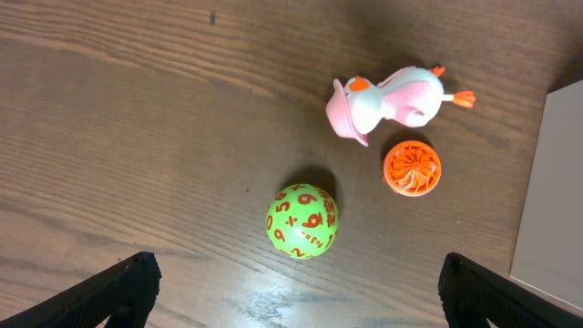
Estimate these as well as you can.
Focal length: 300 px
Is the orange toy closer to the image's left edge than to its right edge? No.
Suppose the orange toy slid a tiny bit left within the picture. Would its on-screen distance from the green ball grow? No.
